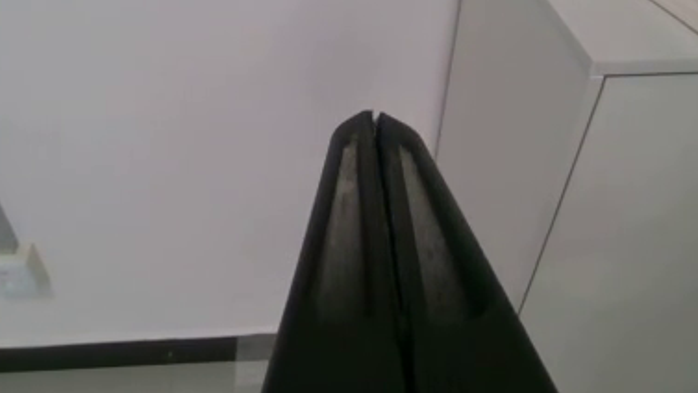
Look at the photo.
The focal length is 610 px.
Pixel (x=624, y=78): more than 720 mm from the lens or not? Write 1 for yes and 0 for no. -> 0
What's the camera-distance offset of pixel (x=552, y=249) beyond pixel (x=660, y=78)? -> 101 mm.
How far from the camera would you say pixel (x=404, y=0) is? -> I'd say 607 mm.
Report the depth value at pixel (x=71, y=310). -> Its depth is about 930 mm.
